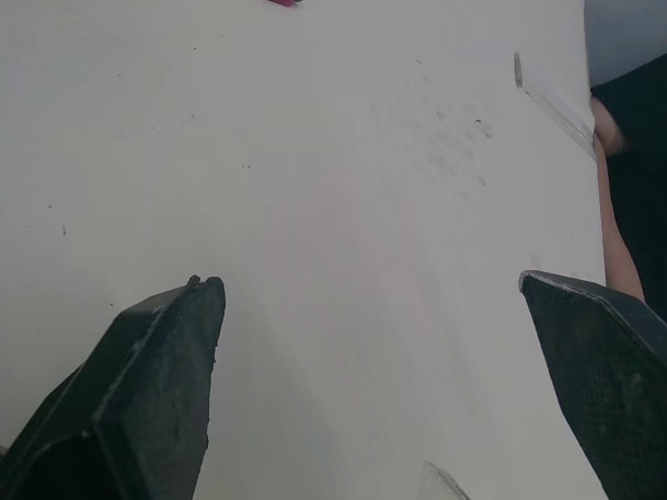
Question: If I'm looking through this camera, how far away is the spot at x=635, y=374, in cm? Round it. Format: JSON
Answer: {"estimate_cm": 6}

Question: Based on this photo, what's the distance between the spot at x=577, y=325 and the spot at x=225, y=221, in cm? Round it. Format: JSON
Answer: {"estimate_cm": 12}

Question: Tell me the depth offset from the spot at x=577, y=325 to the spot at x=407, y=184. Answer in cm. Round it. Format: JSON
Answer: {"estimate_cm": 15}

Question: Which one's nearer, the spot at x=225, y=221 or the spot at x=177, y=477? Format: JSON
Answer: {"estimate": "spot at x=177, y=477"}

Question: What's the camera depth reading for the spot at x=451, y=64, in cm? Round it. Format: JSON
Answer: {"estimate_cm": 33}

